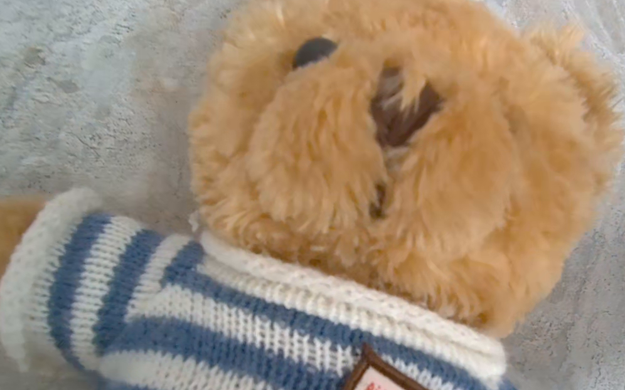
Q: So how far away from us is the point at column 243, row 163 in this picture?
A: 4.8in
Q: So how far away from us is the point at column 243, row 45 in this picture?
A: 5.9in
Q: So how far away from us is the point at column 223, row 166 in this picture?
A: 4.9in
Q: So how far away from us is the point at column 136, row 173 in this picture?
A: 7.1in
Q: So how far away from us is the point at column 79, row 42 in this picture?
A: 7.5in
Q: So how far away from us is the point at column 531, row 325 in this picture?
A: 7.8in
